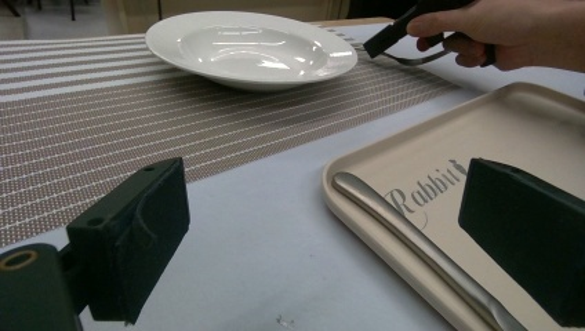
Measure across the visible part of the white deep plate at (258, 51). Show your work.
Actual size ≈ 19.7 cm
Edge pixels: (147, 41), (354, 62)
Apparent size = √((354 − 147)² + (62 − 41)²) = 208 px
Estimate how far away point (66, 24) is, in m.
2.291
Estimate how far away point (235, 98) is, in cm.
27.9
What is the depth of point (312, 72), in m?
0.311
